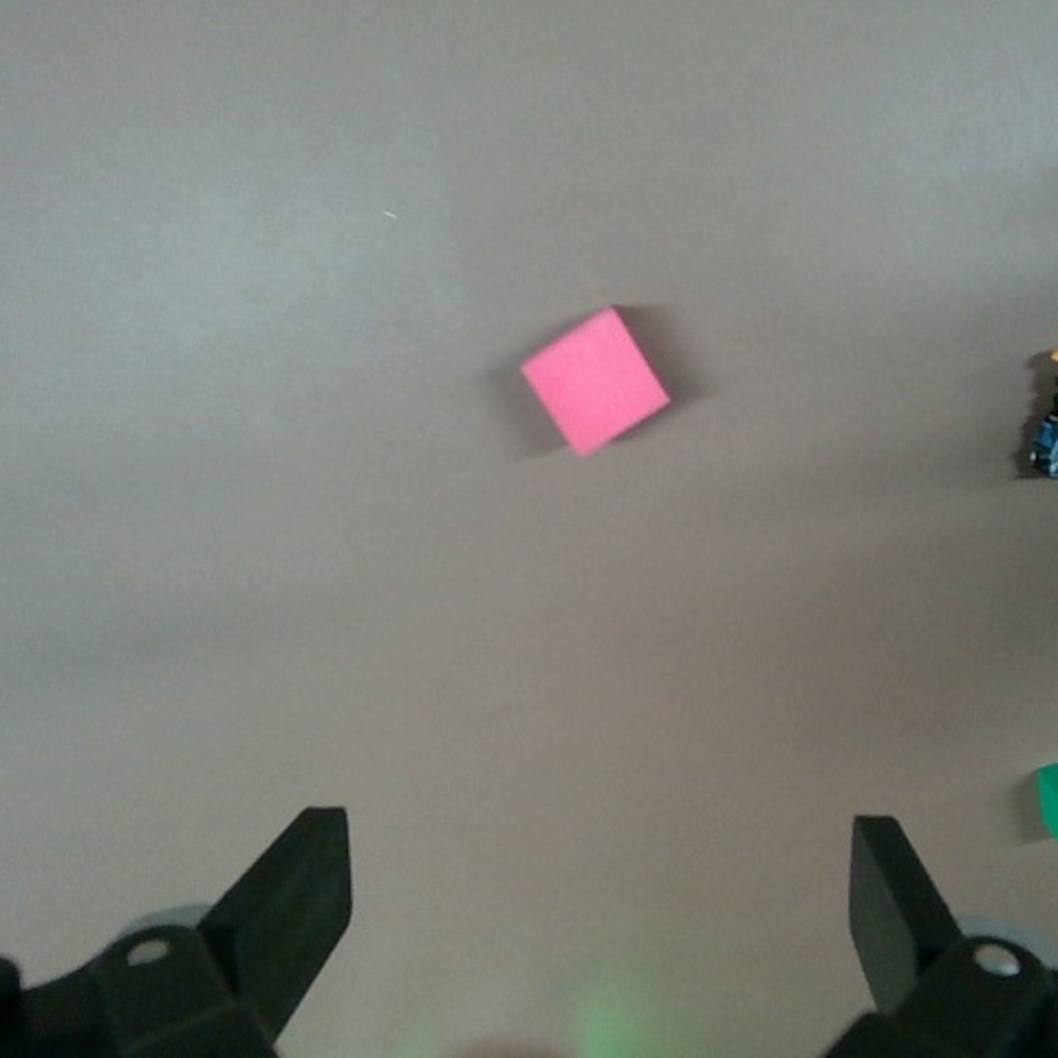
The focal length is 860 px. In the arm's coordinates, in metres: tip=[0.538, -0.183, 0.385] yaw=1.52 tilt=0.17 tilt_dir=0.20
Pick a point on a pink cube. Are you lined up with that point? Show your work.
Pink cube: pixel (591, 375)
Spot straight below the gripper: (610, 482)
Error right in the image ≈ -0.008 m
Error up in the image ≈ 0.071 m
Image right, in the arm's axes = (cos(yaw), sin(yaw)) = (cos(1.52), sin(1.52)) = (0.051, 0.999)
Image up, in the arm's axes = (-sin(yaw), cos(yaw)) = (-0.999, 0.051)
Move = error right · image right + error up · image up = -0.008 · (0.051, 0.999) + 0.071 · (-0.999, 0.051) = (-0.071, -0.004) m
New position = tip + move = (0.538, -0.183) + (-0.071, -0.004) = (0.467, -0.187) m
Distance to move = √((-0.071)² + (-0.004)²) = 0.071 m
Lined up (within 0.02 m)? 0.071 ≥ 0.02, so no
